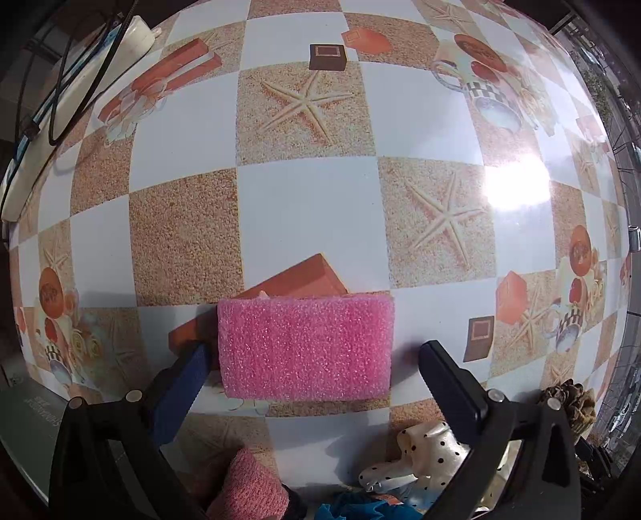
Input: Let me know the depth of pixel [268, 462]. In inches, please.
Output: 5
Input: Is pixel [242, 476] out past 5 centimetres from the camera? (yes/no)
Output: yes
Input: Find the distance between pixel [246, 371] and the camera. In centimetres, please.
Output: 9
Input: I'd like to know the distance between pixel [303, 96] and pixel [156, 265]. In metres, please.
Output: 0.11
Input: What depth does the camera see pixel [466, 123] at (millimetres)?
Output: 101
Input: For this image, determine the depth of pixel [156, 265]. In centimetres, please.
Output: 11
